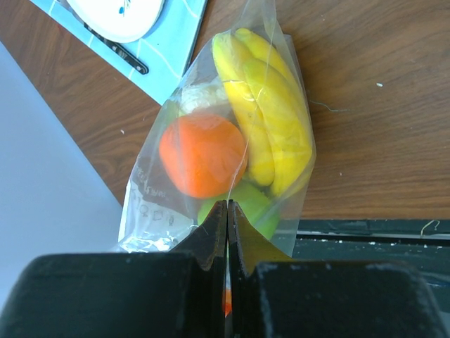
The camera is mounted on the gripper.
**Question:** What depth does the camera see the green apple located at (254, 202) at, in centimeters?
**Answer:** Depth: 24.7 cm.

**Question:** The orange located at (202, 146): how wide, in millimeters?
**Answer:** I'd estimate 72 mm.

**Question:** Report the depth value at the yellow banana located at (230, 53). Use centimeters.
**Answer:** Roughly 23.9 cm.

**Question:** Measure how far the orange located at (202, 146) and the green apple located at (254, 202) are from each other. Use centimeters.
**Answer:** Somewhere around 6.9 cm.

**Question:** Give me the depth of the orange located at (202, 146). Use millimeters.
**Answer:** 227 mm, roughly.

